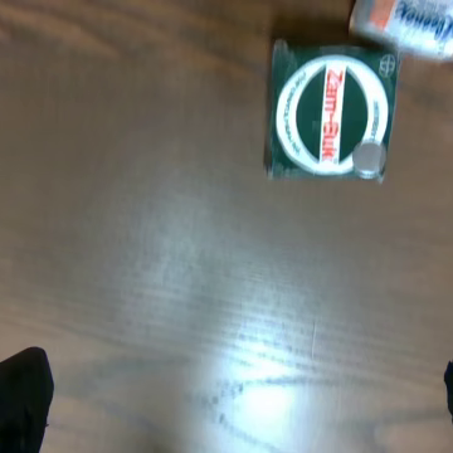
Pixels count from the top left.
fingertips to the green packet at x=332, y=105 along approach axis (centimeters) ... 13.5
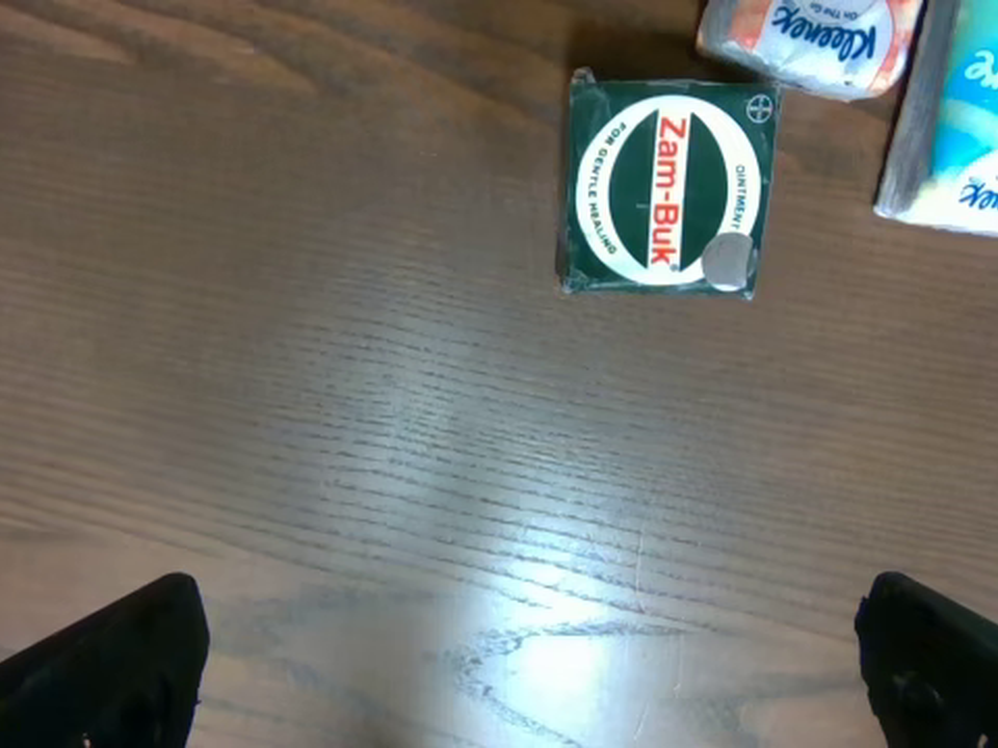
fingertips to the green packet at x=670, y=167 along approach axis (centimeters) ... 13.5
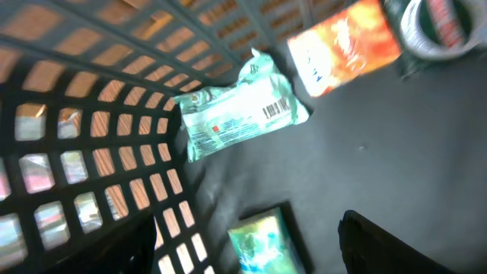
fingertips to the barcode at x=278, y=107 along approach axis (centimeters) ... 13.8
